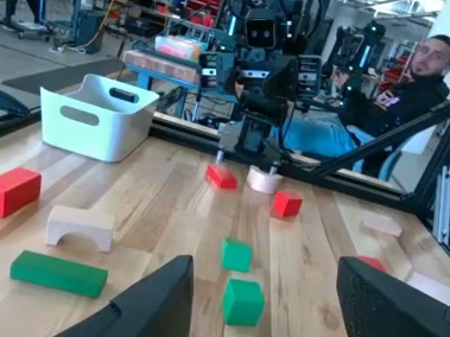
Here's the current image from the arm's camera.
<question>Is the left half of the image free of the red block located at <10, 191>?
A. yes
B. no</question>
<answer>B</answer>
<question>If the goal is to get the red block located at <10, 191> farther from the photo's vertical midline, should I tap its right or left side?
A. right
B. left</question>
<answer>A</answer>
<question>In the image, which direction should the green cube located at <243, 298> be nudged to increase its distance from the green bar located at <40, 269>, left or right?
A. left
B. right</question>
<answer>B</answer>
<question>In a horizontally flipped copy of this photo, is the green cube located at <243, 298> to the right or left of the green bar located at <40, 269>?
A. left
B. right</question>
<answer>A</answer>
